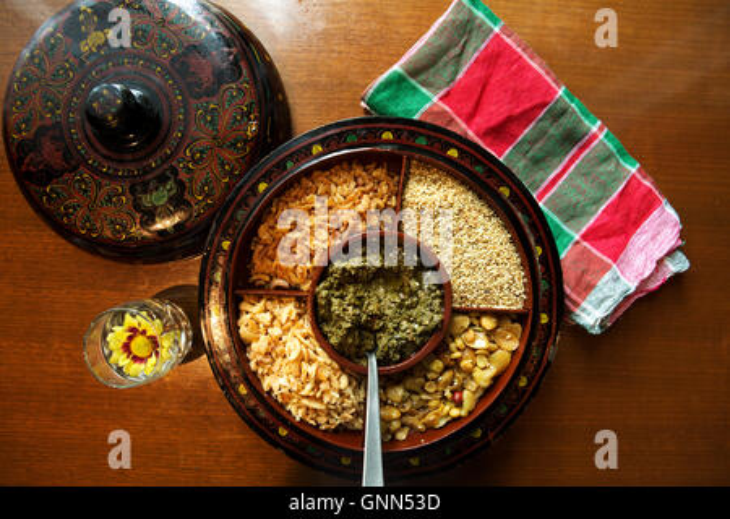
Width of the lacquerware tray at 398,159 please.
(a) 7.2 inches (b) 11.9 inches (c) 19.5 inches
b
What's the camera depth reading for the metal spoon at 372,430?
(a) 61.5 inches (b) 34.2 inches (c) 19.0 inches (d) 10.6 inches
c
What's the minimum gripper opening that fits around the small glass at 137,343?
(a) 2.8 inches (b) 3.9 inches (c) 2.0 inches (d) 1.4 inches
a
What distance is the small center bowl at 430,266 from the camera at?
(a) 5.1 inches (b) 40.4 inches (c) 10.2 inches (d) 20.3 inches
d
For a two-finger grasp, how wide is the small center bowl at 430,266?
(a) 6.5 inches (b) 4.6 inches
b
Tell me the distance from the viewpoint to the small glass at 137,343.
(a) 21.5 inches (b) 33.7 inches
a
